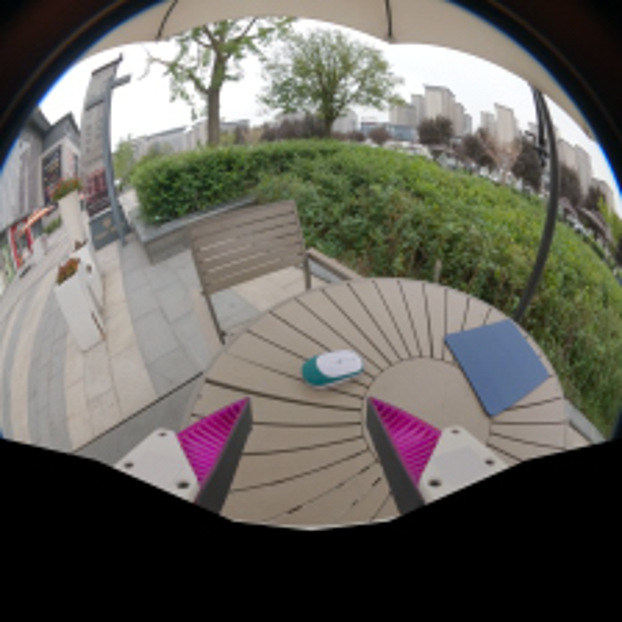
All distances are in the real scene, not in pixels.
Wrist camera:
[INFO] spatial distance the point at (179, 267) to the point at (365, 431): 8 feet
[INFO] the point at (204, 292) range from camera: 3 feet
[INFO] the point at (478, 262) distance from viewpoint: 4 feet
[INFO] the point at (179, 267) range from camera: 7 feet
